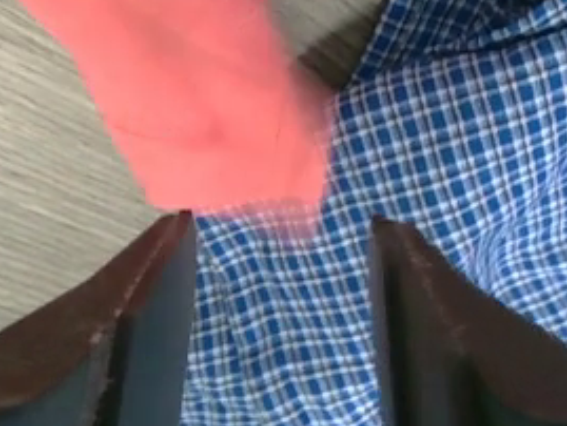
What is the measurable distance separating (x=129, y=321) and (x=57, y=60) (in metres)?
0.125

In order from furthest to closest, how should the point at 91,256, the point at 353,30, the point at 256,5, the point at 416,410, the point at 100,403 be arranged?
the point at 91,256, the point at 353,30, the point at 256,5, the point at 416,410, the point at 100,403

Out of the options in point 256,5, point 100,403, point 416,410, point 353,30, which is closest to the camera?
point 100,403

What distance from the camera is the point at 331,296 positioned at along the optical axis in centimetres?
22.4

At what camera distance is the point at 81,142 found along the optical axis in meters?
0.222

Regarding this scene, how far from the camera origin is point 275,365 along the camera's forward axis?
0.234 metres

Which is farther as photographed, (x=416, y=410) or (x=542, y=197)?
(x=542, y=197)

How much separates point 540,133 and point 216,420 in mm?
129

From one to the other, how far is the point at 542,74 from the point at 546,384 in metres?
0.131

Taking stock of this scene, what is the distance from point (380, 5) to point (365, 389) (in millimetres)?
105

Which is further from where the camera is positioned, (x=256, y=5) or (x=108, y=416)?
(x=256, y=5)

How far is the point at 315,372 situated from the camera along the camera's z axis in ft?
0.759

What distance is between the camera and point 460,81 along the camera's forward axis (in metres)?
0.198

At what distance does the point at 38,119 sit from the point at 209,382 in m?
0.090

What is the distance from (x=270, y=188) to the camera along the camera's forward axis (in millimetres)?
210

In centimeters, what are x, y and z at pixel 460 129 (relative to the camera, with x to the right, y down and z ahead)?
(4.3, -2.0, 19.9)

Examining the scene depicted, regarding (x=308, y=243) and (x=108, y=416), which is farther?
(x=308, y=243)

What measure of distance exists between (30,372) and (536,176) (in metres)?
0.156

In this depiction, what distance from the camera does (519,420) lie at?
0.063 metres

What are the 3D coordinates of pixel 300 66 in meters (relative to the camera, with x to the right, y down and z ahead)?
(0.005, -0.040, 0.223)

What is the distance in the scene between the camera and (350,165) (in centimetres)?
21.1

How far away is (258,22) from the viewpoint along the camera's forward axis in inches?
7.41

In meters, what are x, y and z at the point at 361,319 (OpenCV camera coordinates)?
(0.021, 0.028, 0.224)
